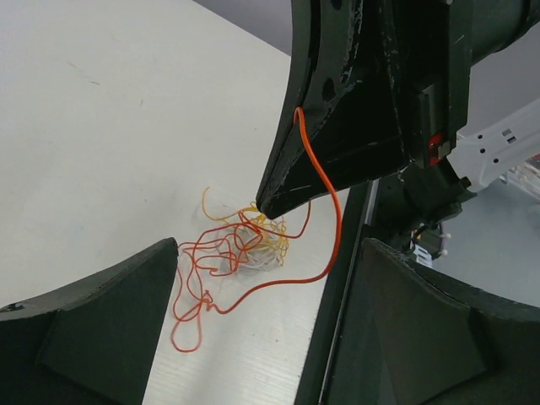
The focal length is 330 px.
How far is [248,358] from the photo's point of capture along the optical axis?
0.371 metres

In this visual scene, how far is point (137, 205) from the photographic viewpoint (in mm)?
406

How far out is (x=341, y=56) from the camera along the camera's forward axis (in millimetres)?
130

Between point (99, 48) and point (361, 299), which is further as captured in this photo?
point (99, 48)

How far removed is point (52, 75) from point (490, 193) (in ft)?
2.643

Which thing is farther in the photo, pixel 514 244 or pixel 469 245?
pixel 514 244

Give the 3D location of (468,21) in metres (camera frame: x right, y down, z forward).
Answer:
(0.067, -0.063, 0.112)

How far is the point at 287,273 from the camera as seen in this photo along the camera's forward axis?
0.437 m

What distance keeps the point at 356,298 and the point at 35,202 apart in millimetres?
411

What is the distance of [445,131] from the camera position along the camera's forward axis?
5.85 inches

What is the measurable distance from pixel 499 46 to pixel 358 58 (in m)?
0.064

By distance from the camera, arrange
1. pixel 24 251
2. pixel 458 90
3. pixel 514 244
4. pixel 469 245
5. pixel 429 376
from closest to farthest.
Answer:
pixel 429 376
pixel 458 90
pixel 24 251
pixel 469 245
pixel 514 244

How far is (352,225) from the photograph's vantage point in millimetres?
516

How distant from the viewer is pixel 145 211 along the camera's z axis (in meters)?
0.407

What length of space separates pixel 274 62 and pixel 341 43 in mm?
549

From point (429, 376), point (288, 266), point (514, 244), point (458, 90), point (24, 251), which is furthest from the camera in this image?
point (514, 244)

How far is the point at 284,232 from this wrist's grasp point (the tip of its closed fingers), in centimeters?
31.2

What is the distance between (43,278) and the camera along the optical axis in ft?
1.098

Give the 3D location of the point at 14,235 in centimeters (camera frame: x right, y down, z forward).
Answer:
(-27.0, 2.9, 34.4)

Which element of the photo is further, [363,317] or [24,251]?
[363,317]

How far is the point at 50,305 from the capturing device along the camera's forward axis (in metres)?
0.075

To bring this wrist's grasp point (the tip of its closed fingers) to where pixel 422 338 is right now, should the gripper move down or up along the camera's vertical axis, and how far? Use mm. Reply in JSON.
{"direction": "down", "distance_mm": 19}

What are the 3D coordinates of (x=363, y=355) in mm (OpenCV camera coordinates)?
(116, 188, 418)

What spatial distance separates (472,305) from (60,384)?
92 mm

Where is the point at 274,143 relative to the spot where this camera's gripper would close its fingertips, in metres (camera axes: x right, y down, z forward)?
(0.003, -0.051, 0.025)

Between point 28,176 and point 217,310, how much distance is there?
10.49 inches

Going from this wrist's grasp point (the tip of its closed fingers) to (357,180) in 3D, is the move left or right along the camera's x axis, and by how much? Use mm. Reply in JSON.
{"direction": "right", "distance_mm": 47}
